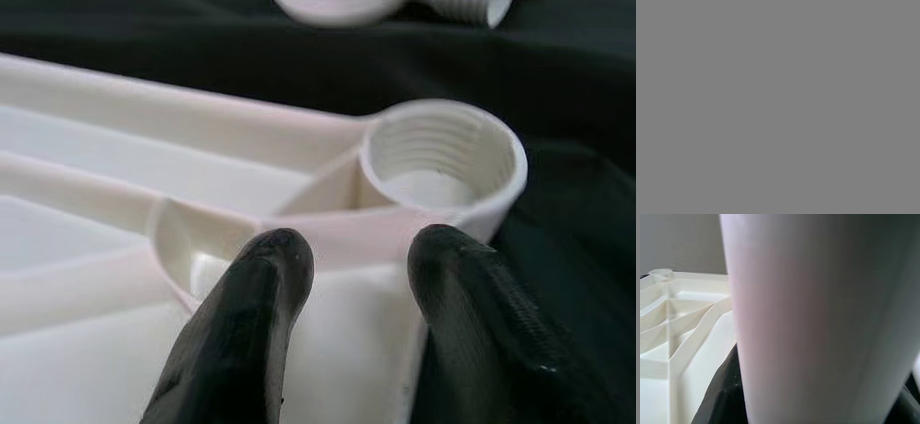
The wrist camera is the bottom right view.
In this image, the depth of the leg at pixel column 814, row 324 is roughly 5.0 centimeters.
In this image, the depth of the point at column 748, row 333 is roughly 6.2 centimeters.
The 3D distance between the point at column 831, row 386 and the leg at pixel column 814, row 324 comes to 2.3 centimeters.
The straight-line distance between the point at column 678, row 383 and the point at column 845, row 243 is 24.3 centimeters.
